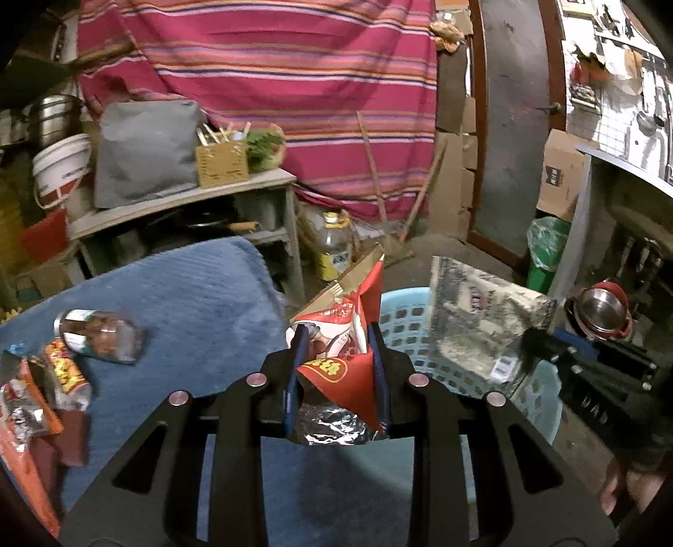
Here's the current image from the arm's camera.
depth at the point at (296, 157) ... 1106 millimeters
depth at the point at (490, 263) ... 1318 millimeters
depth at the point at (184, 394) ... 62 millimeters
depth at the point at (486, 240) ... 1402 millimeters
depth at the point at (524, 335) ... 146 millimeters
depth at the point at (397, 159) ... 1311 millimeters
